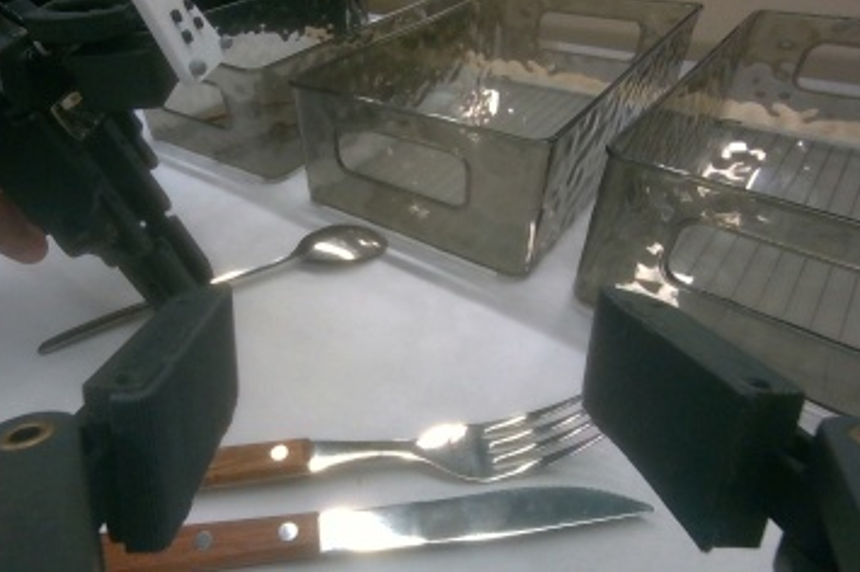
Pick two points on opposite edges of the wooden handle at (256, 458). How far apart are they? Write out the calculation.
Real span: about 1.3 cm
Edges: (255, 443), (259, 482)
Span in pixels = sqrt((259 - 255)^2 + (482 - 443)^2) = 39 px
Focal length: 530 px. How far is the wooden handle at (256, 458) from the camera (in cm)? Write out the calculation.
Depth = focal length * real span / span in pixels = 530 * 1.3 / 39 = 17.7 cm
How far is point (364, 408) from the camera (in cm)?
21.5
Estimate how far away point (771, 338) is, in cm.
19.7
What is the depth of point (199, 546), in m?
0.166
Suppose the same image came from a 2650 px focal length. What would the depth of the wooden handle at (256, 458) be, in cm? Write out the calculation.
Depth = focal length * real span / span in pixels = 2650 * 1.3 / 39 = 88.3 cm
